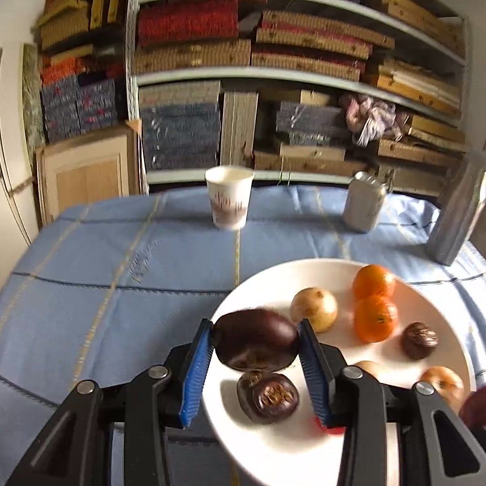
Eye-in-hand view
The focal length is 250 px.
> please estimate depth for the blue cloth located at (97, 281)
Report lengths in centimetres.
28.0 cm
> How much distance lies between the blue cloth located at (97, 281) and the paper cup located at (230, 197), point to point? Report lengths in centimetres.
22.0 cm
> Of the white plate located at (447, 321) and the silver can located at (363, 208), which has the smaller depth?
the white plate
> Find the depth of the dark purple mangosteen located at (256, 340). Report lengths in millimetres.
105 mm
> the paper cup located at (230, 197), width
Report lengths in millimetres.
64 mm
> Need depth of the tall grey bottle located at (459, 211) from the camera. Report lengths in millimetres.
292 mm
